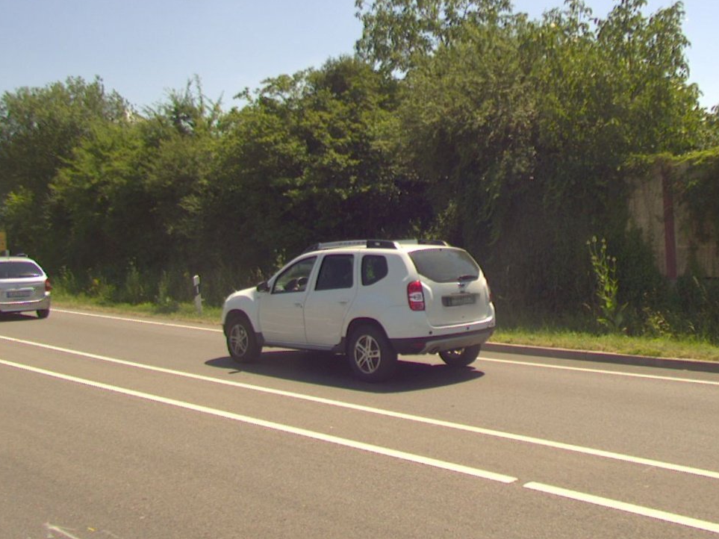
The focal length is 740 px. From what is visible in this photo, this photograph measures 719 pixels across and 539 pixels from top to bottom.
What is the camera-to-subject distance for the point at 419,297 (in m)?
8.23

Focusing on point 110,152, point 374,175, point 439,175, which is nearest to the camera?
point 439,175

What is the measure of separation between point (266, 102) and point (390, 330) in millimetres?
15954

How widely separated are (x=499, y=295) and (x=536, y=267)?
0.60 meters

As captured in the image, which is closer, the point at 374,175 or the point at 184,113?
the point at 374,175

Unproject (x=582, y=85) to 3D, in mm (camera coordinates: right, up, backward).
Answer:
(4478, 3580, -14537)

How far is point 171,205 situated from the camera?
29.1m

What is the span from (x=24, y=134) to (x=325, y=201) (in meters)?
30.2

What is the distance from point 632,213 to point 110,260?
30.1 meters

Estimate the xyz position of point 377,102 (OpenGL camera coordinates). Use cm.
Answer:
(65, 557, -2545)

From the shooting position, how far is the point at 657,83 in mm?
13607

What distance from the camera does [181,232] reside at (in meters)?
25.9

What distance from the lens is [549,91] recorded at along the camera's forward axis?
55.5 feet

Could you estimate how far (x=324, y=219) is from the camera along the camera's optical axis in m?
23.1

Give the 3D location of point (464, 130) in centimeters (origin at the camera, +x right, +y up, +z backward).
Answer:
(235, 302, -1641)

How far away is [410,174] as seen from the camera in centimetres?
1953

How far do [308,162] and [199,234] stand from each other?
5615 mm

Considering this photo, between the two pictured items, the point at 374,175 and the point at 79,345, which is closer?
the point at 79,345

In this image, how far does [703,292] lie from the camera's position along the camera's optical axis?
1213 centimetres

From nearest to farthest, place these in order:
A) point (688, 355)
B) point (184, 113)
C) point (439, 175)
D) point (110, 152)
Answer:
point (688, 355), point (439, 175), point (184, 113), point (110, 152)

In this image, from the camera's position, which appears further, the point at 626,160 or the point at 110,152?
the point at 110,152

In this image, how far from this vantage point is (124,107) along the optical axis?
45623 millimetres

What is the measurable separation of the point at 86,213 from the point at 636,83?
90.6 feet
